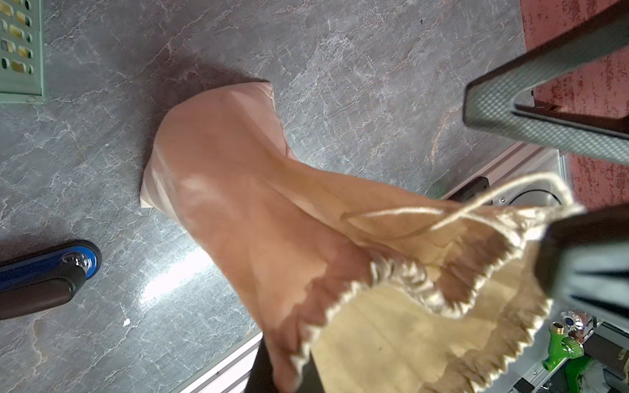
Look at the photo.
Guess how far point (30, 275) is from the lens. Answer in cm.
26.0cm
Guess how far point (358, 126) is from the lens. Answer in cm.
41.9cm
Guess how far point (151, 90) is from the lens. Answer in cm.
29.4cm
